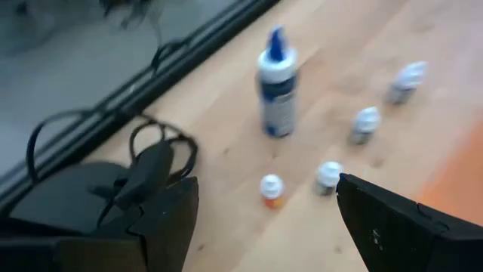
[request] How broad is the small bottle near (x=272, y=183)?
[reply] 0.7 in
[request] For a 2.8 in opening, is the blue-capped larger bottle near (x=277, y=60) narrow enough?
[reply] yes
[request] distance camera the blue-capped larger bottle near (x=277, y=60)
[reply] 7.4 in
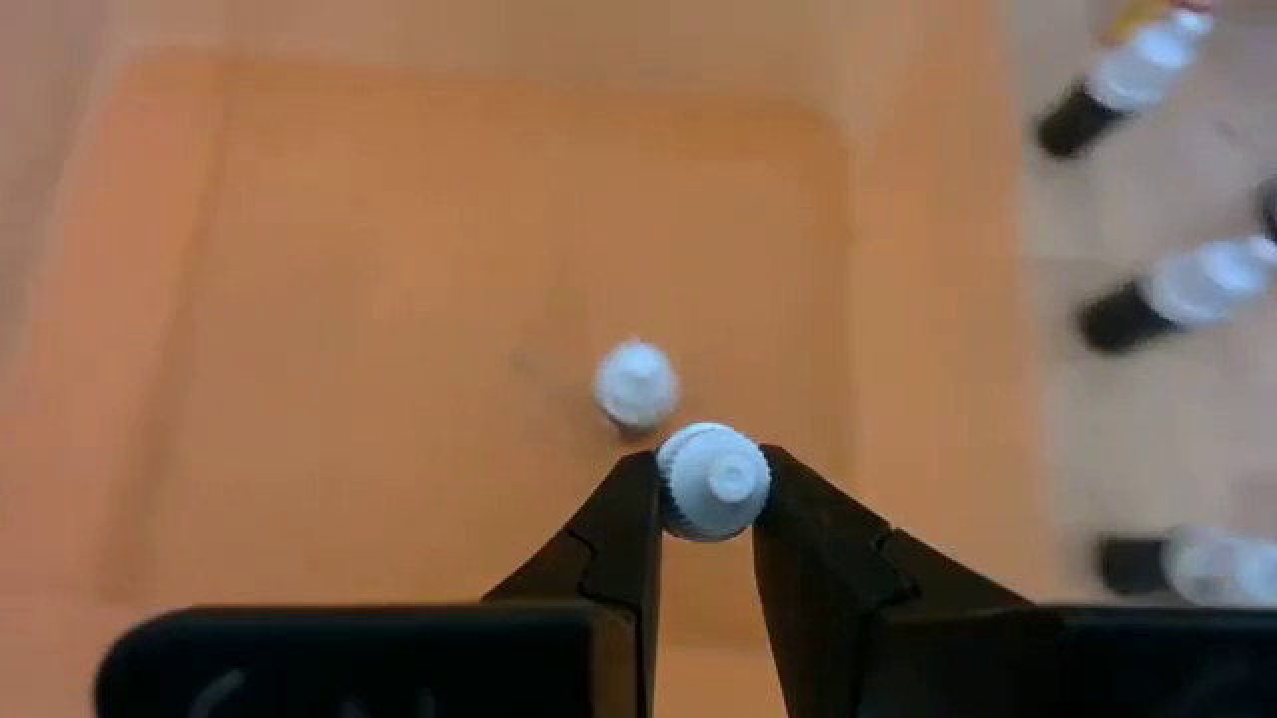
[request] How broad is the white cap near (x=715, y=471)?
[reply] 0.6 in
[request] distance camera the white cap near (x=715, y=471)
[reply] 3.6 in
